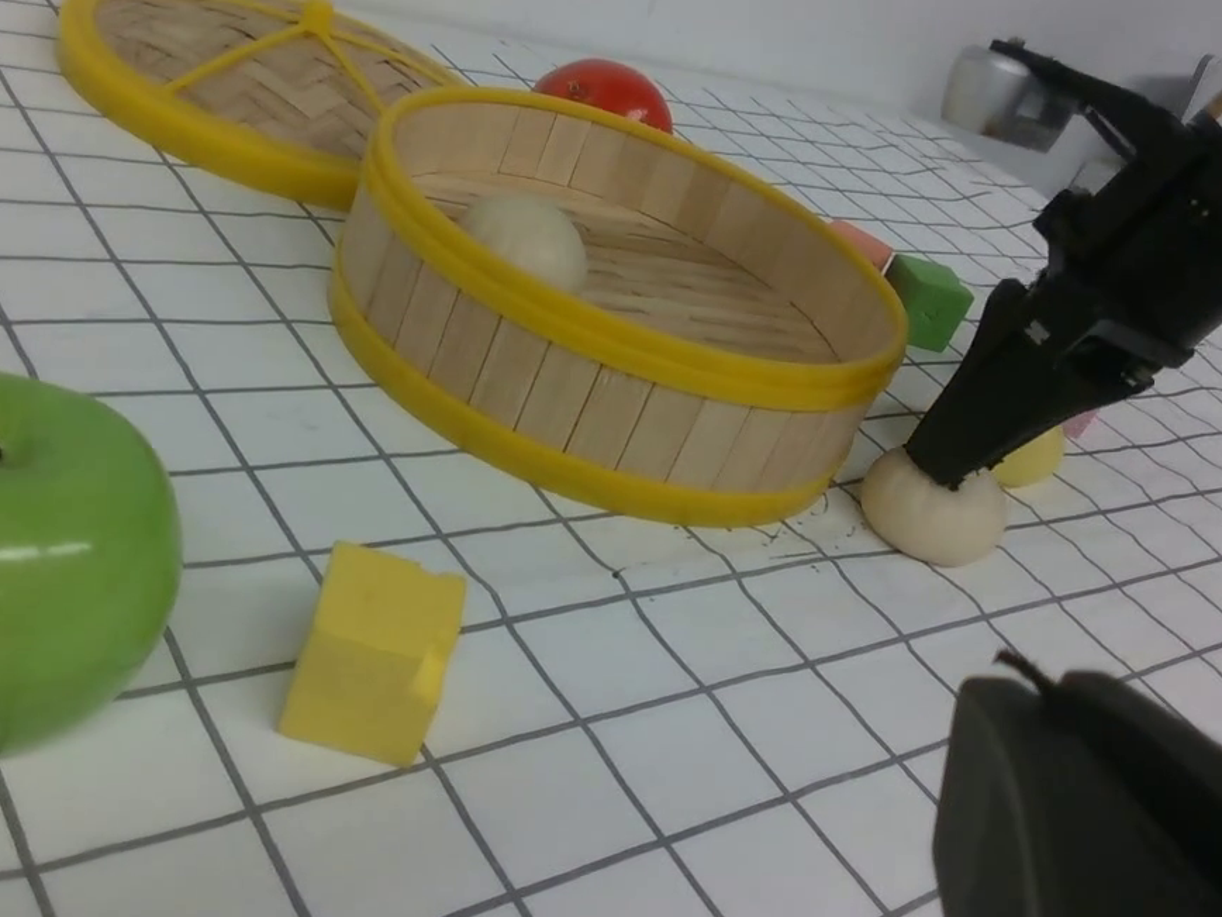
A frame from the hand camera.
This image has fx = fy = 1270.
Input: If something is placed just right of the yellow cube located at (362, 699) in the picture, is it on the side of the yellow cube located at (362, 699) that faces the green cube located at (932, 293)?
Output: Yes
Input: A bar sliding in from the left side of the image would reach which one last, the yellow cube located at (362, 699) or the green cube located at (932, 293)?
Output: The green cube
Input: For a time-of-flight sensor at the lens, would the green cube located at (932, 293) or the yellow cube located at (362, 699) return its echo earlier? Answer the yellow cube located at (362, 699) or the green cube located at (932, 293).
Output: The yellow cube
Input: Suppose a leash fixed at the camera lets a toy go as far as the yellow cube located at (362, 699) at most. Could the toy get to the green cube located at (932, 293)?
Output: No
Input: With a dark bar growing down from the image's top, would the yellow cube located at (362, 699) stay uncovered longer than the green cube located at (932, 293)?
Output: Yes
